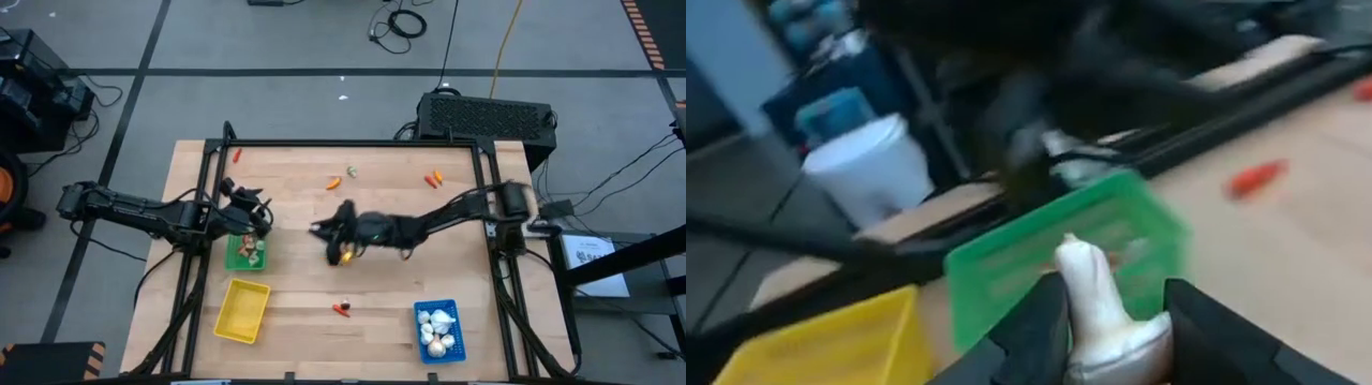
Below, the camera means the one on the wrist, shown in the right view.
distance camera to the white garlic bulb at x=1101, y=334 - 9.3cm
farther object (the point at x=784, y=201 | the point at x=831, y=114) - the point at x=784, y=201
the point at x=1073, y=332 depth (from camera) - 9.6cm
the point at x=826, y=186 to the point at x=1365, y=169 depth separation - 170.0cm
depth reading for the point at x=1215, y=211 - 37.9cm
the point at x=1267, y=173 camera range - 38.2cm
